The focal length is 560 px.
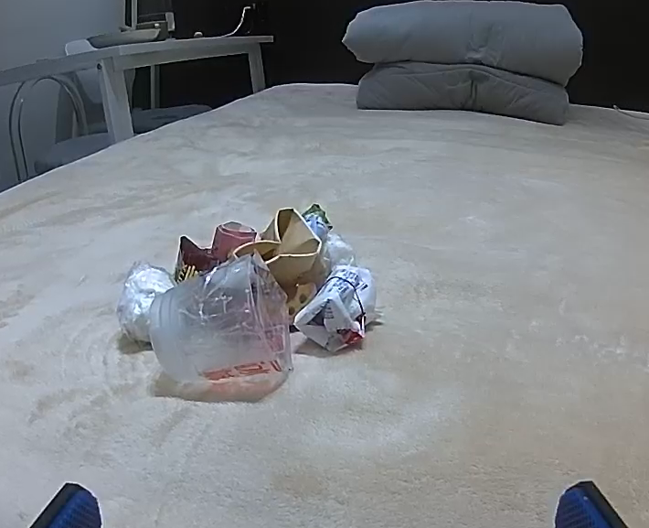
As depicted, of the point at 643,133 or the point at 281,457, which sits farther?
the point at 643,133

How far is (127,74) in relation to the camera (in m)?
2.20

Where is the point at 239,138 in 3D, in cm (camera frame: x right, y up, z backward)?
(-17.7, 26.4, -114.7)

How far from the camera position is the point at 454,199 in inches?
27.15

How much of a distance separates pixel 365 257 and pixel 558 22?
1312 mm

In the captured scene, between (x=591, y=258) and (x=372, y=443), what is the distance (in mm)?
350

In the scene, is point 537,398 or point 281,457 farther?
point 537,398

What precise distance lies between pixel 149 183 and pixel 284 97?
1066 millimetres

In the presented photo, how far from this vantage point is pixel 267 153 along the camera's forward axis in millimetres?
985

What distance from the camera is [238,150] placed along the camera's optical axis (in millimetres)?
1040

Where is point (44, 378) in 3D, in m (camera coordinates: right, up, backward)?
(-0.197, -0.075, -0.353)

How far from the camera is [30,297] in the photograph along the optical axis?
1.506 ft

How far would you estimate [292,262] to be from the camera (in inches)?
15.42

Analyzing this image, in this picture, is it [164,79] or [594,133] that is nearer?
[594,133]

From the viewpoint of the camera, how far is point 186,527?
0.26 m

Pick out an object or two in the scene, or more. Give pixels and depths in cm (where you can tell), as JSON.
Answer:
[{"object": "crumpled white wad", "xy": [141, 295]}, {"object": "clear plastic cup", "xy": [220, 332]}, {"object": "dark red wrapper", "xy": [220, 245]}, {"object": "brown paper bag", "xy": [291, 253], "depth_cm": 41.4}, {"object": "white-and-red wrapper", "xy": [341, 307], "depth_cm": 35.8}]

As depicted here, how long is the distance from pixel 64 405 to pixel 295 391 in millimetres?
154

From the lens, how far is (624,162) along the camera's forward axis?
0.98m
